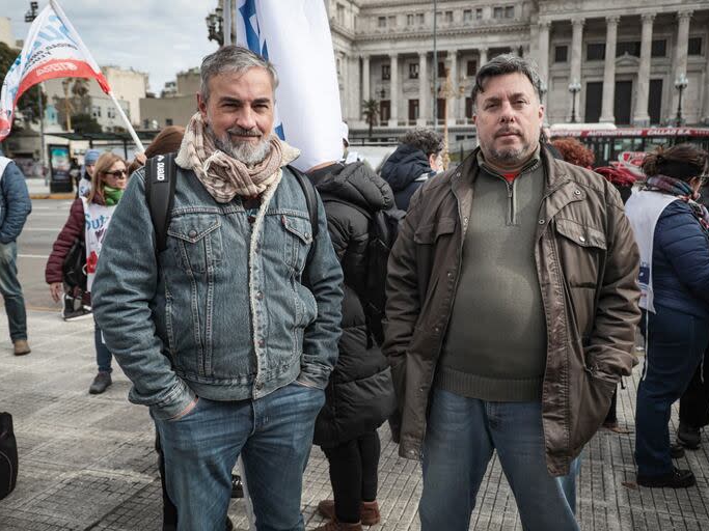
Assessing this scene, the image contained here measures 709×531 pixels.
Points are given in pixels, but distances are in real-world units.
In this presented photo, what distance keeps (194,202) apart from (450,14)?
76.1m

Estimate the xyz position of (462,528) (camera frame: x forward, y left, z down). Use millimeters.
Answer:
(2261, -412, 1004)

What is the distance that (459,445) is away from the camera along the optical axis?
219 cm

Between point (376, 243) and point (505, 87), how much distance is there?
0.90 m

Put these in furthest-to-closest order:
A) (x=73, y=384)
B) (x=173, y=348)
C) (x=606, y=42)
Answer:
(x=606, y=42)
(x=73, y=384)
(x=173, y=348)

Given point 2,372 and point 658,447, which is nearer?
point 658,447

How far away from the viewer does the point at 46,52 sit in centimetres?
414

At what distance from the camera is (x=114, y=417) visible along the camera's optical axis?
447cm

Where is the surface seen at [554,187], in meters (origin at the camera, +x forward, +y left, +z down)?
(2.08, -0.71, -0.28)

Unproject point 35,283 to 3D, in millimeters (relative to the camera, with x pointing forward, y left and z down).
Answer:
(9618, 5110, 292)

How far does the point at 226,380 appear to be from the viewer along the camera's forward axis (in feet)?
6.48

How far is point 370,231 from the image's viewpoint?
2.67 m

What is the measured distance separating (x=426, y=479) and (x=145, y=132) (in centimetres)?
2481

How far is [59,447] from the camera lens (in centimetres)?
399

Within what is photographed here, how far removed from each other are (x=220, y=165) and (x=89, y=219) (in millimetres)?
3416

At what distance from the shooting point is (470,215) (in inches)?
84.8

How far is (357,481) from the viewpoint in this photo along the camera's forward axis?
9.32ft

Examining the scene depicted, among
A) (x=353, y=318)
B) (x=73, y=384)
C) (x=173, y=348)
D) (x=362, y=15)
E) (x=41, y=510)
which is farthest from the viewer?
(x=362, y=15)

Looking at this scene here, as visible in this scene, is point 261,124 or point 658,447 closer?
point 261,124

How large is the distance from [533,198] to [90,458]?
3.24 meters

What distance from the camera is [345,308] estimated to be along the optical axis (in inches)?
103

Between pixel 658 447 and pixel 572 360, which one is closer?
pixel 572 360

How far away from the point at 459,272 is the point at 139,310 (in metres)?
1.09
